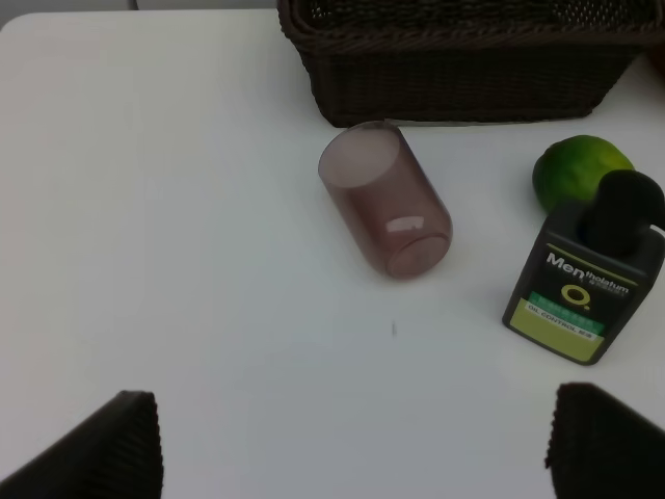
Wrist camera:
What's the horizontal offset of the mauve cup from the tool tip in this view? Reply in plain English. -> Measured left/right from the fingertips, the mauve cup sits 0.029 meters to the right.
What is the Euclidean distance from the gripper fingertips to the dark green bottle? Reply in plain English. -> The distance from the fingertips to the dark green bottle is 0.264 meters.
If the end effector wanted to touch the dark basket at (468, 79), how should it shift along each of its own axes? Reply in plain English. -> The displacement from the fingertips to the dark basket in the end-effector frame is 0.099 meters to the right, 0.008 meters up and 0.398 meters forward.
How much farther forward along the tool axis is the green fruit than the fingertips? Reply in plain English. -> Looking down the gripper's axis, the fingertips are behind the green fruit by 0.326 meters.
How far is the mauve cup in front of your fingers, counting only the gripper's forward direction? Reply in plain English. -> The along-axis distance from the fingertips to the mauve cup works out to 0.285 meters.
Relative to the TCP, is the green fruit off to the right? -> Yes.
